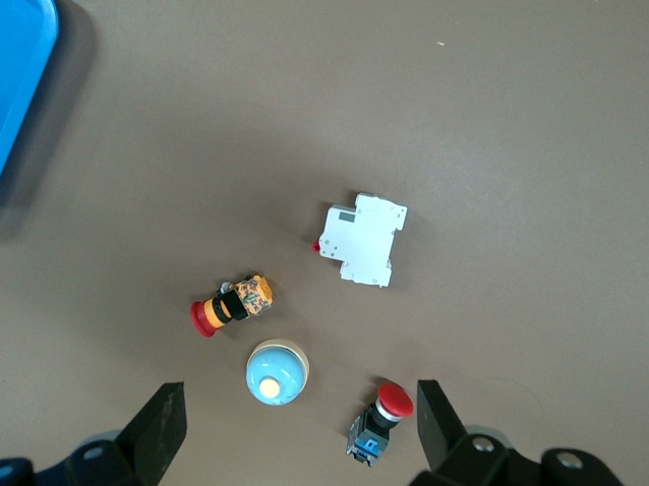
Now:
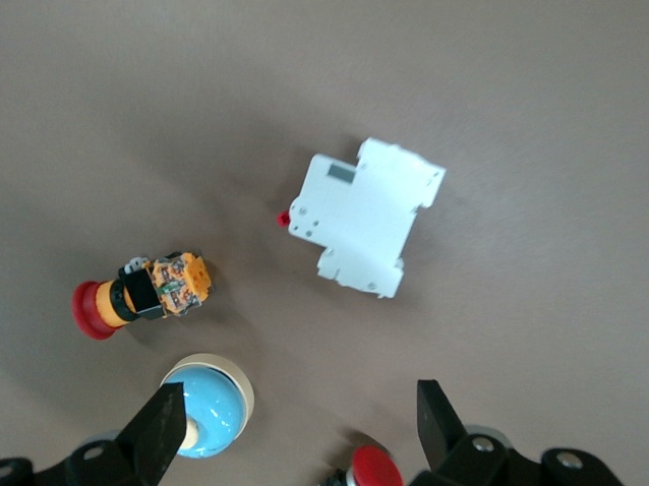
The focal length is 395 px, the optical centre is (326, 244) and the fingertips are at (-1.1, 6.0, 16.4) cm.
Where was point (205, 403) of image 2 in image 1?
[280, 368]
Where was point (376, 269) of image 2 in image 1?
[376, 271]
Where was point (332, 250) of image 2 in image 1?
[347, 263]
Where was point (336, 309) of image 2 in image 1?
[354, 298]
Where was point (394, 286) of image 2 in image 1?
[387, 278]
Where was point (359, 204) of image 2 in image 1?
[360, 234]
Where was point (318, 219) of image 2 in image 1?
[337, 245]
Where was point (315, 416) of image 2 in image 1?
[350, 370]
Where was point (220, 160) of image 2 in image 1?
[269, 214]
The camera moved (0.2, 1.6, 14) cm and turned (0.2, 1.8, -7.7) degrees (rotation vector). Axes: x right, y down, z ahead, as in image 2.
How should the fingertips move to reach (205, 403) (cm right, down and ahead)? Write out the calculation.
In image 1: (280, 368)
Lens distortion: small
With the camera's turn undone = (280, 368) rotated by (-0.2, -1.8, 7.7) degrees = (251, 362)
Parallax in x = 251 − 205 = 46 px
Pixels from centre = 251 − 326 = -75 px
Depth = (focal length × move right − pixels from centre × move ahead) ÷ parallax = (395 × 0.2 − (-75) × 14) ÷ 46 = (79 − (-1050)) ÷ 46 = 1129 ÷ 46 = 24.5 cm
Right of the camera = (x − centre x) × depth ÷ focal length = (205 − 326) × 24.5 ÷ 395 = -7.5 cm
Down from the camera = (y − centre y) × depth ÷ focal length = (403 − 244) × 24.5 ÷ 395 = 9.9 cm
From the fingertips = (right, down, depth) − fingertips = (-7.5, 9.9, 24.5) − (-1.1, 6.0, 16.4) = (-6.4, 3.9, 8.1) cm
Between the fingers? no
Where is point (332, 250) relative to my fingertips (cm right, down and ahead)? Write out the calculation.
In image 1: (347, 263)
Lens distortion: small
With the camera's turn undone = (347, 263) rotated by (-0.2, -1.8, 7.7) degrees = (332, 266)
Parallax in y = 266 − 250 = 16 px
Pixels from centre = 266 − 244 = 22 px
Depth = (focal length × move down − pixels from centre × move ahead) ÷ parallax = (395 × 1.6 − 22 × 14) ÷ 16 = (632 − 308) ÷ 16 = 324 ÷ 16 = 20.2 cm
Right of the camera = (x − centre x) × depth ÷ focal length = (332 − 326) × 20.2 ÷ 395 = 0.3 cm
Down from the camera = (y − centre y) × depth ÷ focal length = (250 − 244) × 20.2 ÷ 395 = 0.3 cm
From the fingertips = (right, down, depth) − fingertips = (0.3, 0.3, 20.2) − (-1.1, 6.0, 16.4) = (1.4, -5.7, 3.8) cm
Between the fingers? no
